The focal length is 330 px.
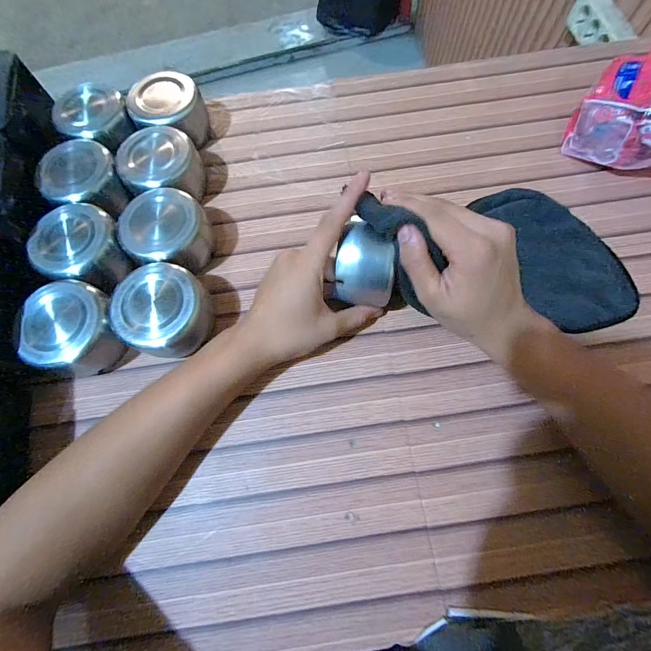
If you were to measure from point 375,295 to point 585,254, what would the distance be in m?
0.232

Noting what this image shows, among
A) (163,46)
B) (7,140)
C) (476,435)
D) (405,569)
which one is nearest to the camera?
(405,569)

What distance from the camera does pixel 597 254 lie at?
33.5 centimetres

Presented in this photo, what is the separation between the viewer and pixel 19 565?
212 mm

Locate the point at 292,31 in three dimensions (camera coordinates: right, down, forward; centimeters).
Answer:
(-16.4, -144.0, 161.5)

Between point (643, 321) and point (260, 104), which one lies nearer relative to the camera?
point (643, 321)

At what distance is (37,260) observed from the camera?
0.308 metres

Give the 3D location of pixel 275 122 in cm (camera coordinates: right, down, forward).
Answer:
(-6.4, -25.8, 41.8)

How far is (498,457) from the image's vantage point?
11.23 inches

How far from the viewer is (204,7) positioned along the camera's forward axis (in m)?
1.809

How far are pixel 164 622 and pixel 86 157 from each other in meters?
0.437

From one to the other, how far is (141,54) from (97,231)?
6.797 ft

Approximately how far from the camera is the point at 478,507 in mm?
275

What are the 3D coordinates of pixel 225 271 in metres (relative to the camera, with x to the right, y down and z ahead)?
(-0.107, -0.058, 0.353)

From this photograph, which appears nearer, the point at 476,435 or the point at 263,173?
the point at 476,435

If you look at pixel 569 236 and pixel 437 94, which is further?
pixel 437 94

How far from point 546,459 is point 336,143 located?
1.311 ft

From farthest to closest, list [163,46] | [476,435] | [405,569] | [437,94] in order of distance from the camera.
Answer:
1. [163,46]
2. [437,94]
3. [476,435]
4. [405,569]

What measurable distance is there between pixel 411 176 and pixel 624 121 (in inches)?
8.19

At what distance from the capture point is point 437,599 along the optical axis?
0.838 ft

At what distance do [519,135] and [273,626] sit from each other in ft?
1.828

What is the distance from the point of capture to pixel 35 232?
1.030ft

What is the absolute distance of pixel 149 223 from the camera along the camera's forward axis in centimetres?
32.1
